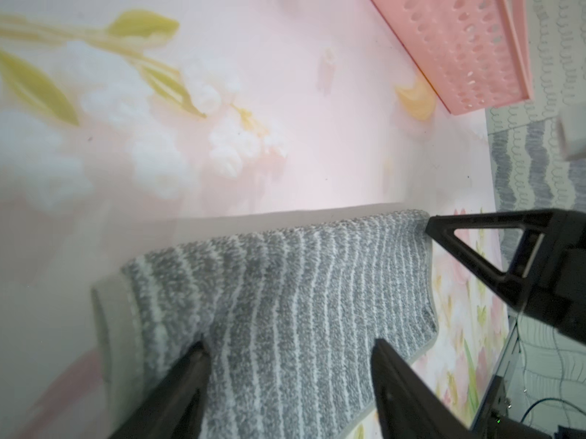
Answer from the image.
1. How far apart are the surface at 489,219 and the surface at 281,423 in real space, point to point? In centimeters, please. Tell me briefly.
I get 21.6 cm.
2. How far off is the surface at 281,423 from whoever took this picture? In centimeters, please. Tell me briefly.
Maybe 12.4 cm.
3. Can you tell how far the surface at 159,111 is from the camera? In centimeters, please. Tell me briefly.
Somewhere near 10.4 cm.
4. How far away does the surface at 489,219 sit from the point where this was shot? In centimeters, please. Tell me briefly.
Close to 21.1 cm.
